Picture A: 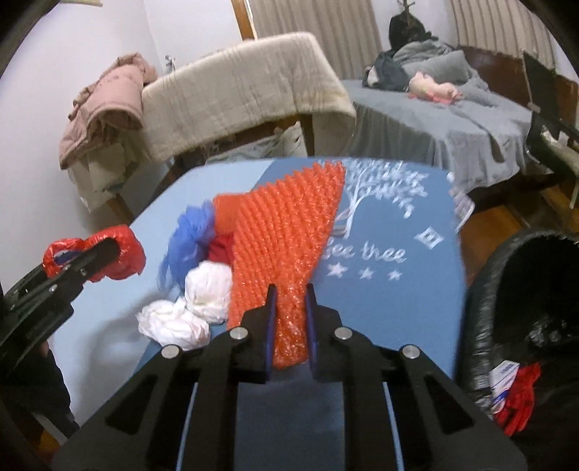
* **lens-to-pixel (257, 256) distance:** 140mm
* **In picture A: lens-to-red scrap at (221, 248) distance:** 233mm
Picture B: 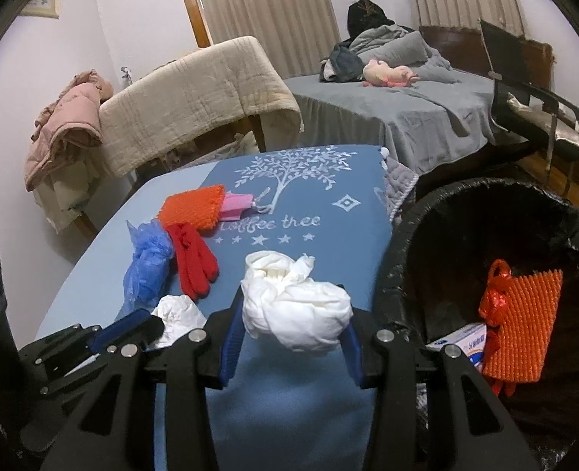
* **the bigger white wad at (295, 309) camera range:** 82mm
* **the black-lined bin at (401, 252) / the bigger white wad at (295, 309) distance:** 137mm
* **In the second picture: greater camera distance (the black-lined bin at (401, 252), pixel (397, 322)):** the black-lined bin at (401, 252)
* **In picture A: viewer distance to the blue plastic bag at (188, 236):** 209mm
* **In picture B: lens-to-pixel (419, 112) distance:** 674mm
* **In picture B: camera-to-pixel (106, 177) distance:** 631mm
